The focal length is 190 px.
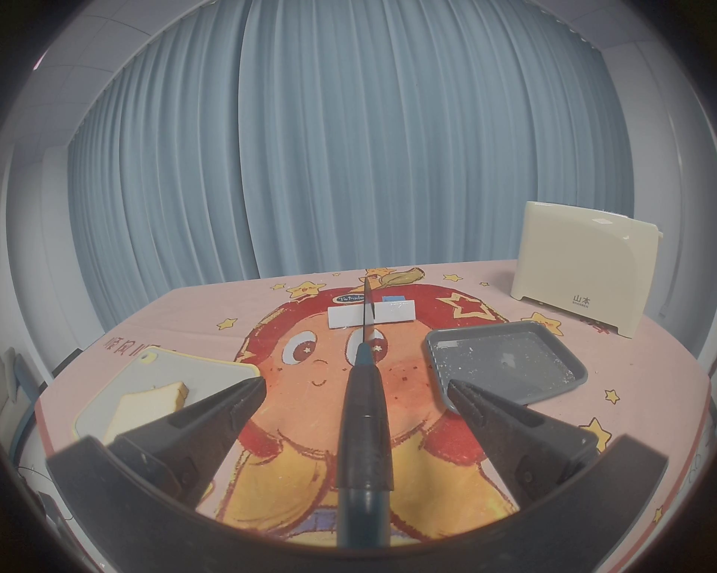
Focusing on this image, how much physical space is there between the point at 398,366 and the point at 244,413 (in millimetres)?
149

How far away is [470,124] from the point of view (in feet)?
2.359

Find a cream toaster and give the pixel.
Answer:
[584, 263]

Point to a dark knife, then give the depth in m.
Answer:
(364,417), 0.080 m

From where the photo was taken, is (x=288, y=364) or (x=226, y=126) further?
(x=226, y=126)

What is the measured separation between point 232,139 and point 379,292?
1088 mm

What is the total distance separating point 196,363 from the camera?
193 mm

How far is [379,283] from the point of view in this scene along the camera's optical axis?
390 millimetres

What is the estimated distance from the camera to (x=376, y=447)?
67 millimetres

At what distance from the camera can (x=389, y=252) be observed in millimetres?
968

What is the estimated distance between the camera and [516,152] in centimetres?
73.5

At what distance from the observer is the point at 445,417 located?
0.125 meters

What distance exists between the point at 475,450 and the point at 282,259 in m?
1.057

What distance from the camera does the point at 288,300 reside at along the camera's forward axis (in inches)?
13.97

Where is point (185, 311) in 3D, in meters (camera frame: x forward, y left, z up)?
(0.344, 0.388, -0.056)

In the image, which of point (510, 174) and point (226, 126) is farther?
point (510, 174)

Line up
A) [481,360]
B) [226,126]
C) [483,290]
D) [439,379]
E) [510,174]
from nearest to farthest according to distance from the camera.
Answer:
[439,379] → [481,360] → [483,290] → [226,126] → [510,174]

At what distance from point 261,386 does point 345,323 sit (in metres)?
0.170

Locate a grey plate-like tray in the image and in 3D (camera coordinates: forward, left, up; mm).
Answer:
(504,363), at (155, -143, -75)

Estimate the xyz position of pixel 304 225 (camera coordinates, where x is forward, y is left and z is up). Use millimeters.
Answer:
(942, 275, 311)
